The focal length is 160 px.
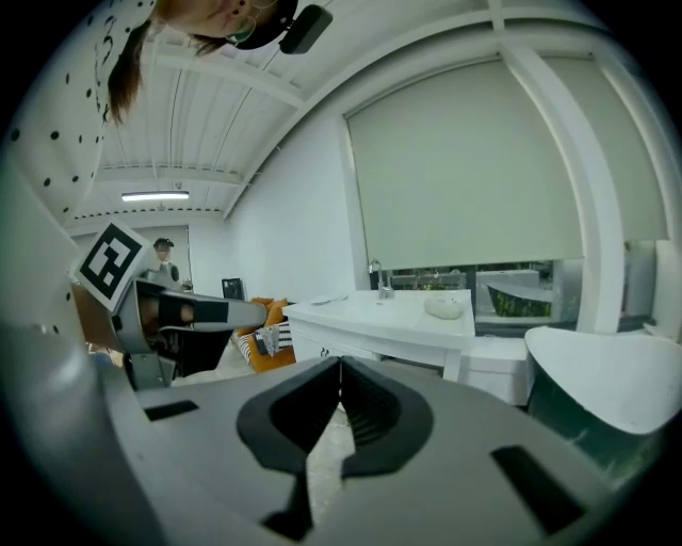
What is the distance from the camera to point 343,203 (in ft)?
3.960

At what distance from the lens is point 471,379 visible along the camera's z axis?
0.732m

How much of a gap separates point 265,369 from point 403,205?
168.6 centimetres

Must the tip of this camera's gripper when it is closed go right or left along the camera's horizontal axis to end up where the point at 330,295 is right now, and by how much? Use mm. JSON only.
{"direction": "left", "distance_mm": 85}

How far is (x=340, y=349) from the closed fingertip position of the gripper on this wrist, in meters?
0.720

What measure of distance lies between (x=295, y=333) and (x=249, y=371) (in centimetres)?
103.1

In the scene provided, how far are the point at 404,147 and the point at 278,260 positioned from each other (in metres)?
1.783

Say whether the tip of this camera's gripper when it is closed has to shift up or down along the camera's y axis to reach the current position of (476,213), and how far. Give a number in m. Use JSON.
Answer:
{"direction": "up", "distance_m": 0.426}

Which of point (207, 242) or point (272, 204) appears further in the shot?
point (207, 242)

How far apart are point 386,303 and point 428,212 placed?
67.4 centimetres

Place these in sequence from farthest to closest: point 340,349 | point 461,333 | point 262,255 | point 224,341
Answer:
point 262,255, point 340,349, point 461,333, point 224,341

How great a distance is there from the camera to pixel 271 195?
1.942 meters

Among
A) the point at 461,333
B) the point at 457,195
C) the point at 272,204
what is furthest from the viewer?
the point at 272,204

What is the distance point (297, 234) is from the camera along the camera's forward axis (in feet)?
5.335

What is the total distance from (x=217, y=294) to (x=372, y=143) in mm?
4265

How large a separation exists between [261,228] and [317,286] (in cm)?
142.3

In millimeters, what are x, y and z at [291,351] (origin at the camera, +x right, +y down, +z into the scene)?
(-460, 685, 1319)

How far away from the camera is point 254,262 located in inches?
99.09

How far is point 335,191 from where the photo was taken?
4.096ft

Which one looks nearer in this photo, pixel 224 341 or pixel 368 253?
pixel 224 341

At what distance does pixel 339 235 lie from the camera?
50.23 inches

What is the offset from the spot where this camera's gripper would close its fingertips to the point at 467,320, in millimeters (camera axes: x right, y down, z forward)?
(460, 114, 382)

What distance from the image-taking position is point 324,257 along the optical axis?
1.413 metres

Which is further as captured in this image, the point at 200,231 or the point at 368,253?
the point at 200,231

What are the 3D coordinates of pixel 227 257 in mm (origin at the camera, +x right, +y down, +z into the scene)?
(-2908, -431, 3533)

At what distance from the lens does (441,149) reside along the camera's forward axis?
828mm

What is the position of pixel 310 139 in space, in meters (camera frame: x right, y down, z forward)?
(-0.335, -1.406, 1.361)
